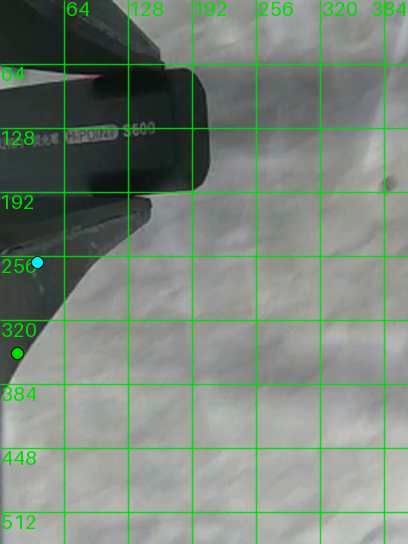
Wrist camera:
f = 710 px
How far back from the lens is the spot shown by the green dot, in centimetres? 8.3 centimetres
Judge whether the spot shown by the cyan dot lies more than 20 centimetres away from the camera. no
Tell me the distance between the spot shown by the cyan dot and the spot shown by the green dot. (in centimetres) 1.1 centimetres
